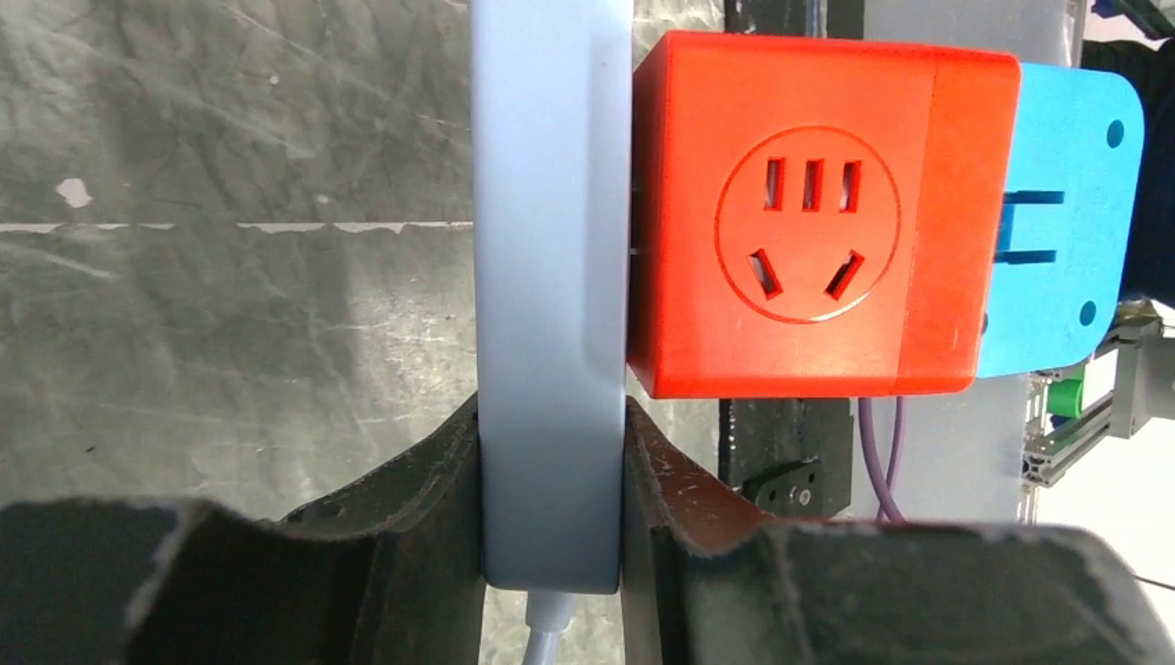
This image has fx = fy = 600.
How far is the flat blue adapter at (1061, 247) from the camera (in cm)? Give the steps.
Physical size ≈ 6.4 cm
Endpoints: (1043, 370), (1088, 71)
Size in the image = sqrt((1088 - 1043)^2 + (370 - 71)^2) = 302 px
Distance from the camera = focal length * physical size / size in the image = 600 * 6.4 / 302 = 12.7 cm
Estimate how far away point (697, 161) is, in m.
0.09
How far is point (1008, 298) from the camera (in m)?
0.13
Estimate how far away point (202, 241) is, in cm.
17.1
